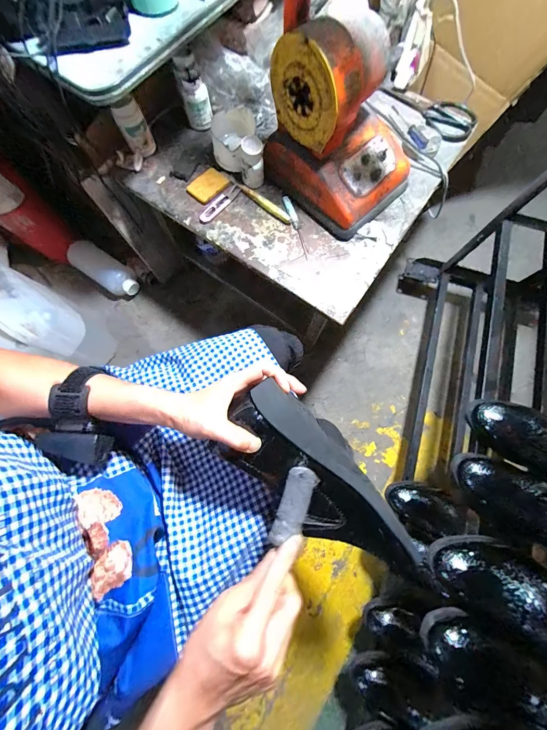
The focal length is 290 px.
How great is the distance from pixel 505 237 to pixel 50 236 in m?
1.15

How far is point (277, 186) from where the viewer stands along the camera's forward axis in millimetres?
535

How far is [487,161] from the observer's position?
95.9 centimetres

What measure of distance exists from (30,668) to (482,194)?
1.41m

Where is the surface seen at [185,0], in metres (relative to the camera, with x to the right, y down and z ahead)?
(-0.137, -0.575, 0.416)

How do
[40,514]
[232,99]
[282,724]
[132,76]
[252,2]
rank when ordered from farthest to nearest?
[282,724] > [232,99] > [252,2] > [132,76] > [40,514]

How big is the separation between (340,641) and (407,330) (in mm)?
832

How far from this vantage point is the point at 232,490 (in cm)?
37.2

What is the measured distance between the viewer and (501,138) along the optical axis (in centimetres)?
90.1

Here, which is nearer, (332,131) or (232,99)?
(332,131)

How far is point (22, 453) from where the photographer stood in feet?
0.90

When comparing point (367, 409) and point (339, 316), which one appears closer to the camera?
point (339, 316)

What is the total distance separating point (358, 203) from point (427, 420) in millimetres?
651

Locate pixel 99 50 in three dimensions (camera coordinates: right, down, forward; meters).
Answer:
(-0.234, -0.429, 0.367)

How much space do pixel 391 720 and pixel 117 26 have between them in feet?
3.96

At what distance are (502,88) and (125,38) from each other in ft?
2.45

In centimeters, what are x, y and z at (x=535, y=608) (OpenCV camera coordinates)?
(33.7, 30.7, 38.5)

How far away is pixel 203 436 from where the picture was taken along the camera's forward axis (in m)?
0.29

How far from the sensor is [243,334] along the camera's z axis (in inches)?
16.07

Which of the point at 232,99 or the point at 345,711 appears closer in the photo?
the point at 232,99

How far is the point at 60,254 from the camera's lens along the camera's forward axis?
2.872 ft

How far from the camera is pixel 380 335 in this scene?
88.9 cm

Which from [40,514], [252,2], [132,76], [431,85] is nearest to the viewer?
[40,514]
